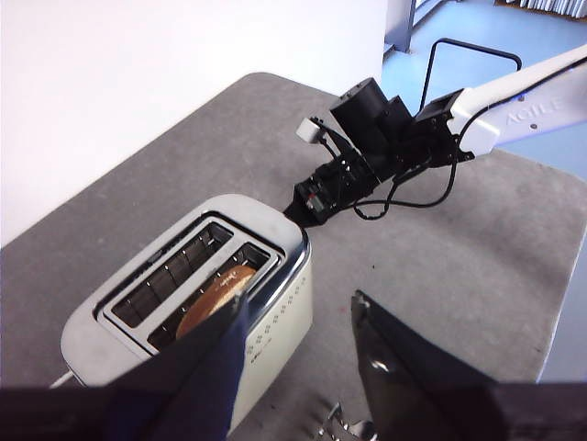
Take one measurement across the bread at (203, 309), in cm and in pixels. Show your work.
True span ≈ 9.7 cm
Endpoints: (176, 337), (246, 267)
Span in pixels = √((246 - 176)² + (337 - 267)²) = 99 px
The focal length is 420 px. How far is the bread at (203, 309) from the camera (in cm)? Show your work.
Distance = focal length · true span / span in pixels = 420 · 9.7 / 99 = 41.2 cm
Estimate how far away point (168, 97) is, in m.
0.870
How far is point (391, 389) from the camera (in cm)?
9.4
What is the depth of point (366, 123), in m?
0.513
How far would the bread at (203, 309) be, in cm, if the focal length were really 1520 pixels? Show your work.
Distance = focal length · true span / span in pixels = 1520 · 9.7 / 99 = 148.9 cm
